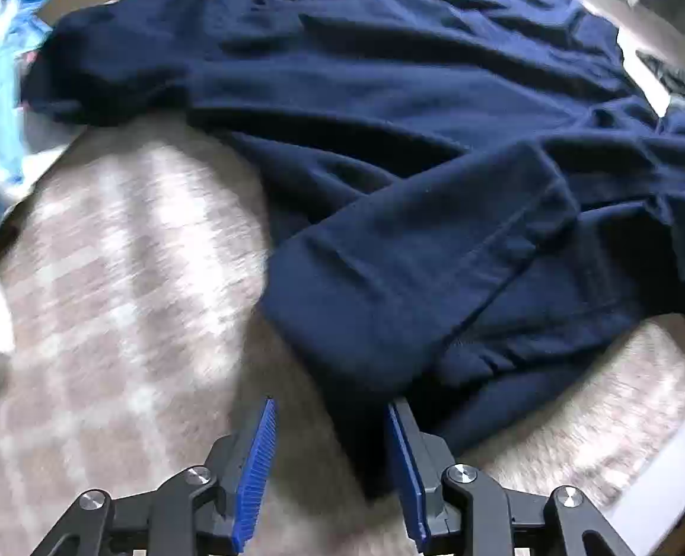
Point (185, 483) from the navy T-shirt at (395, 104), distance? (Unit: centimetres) 18.1 centimetres.
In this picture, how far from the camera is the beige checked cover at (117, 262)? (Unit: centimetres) 15.0 centimetres.
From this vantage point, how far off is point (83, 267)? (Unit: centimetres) 14.8 centimetres.
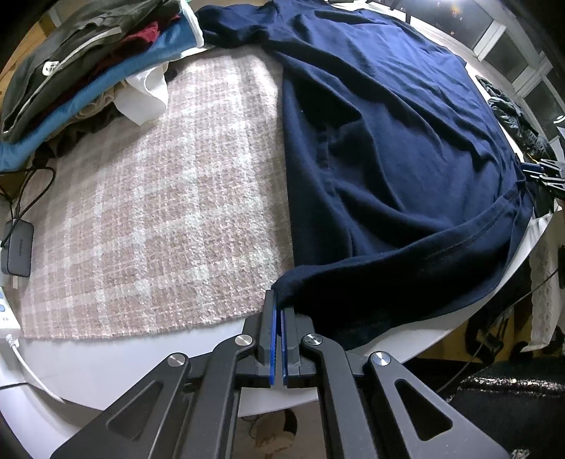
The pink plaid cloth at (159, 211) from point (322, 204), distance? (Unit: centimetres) 11.5 centimetres.
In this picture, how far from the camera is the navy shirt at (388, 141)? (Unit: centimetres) 15.8 centimetres.
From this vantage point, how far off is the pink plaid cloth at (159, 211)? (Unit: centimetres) 13.9 centimetres.
